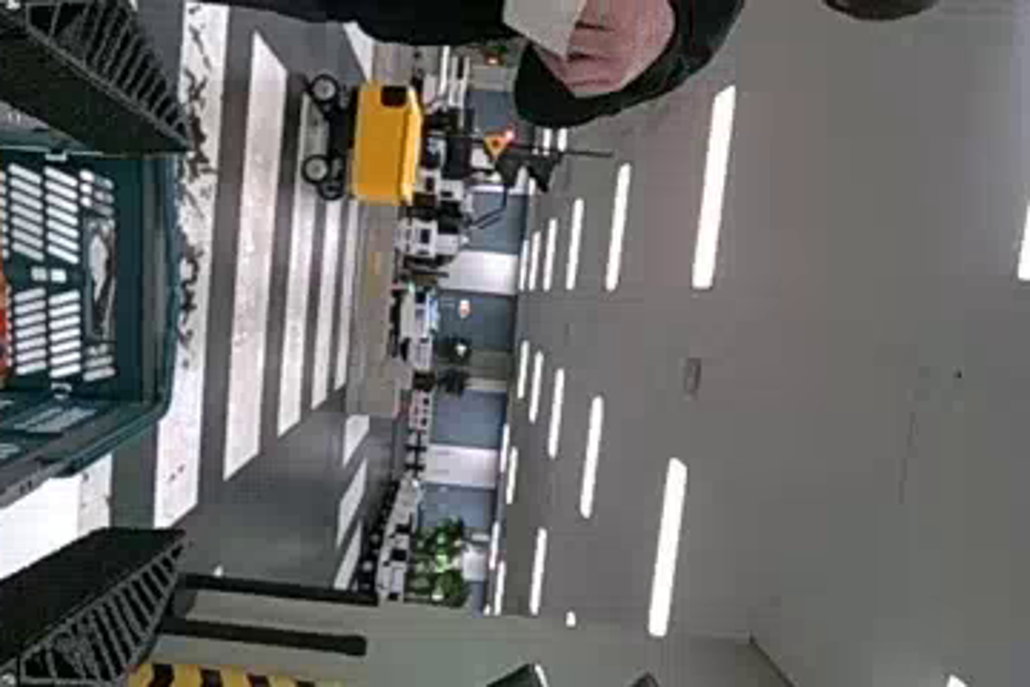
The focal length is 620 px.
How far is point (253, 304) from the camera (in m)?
3.381
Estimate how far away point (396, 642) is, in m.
2.717
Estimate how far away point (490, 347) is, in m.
14.146
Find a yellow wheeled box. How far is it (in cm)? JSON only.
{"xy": [381, 164], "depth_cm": 412.3}
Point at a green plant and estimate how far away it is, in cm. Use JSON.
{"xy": [442, 562], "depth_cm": 1048.4}
